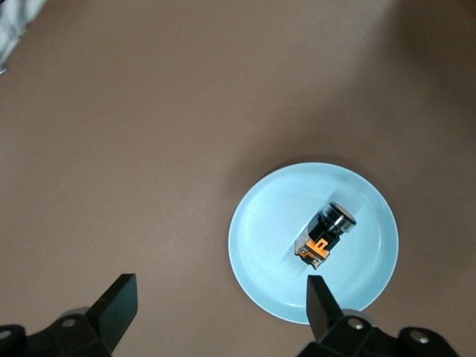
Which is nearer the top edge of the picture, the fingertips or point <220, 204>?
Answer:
Point <220, 204> is nearer the top of the picture than the fingertips.
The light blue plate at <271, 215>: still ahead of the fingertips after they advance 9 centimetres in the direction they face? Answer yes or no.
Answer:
yes
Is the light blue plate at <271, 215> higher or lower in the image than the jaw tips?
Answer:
The light blue plate at <271, 215> is higher in the image.
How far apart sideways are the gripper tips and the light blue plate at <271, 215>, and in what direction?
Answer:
That's 4.6 centimetres to the right.
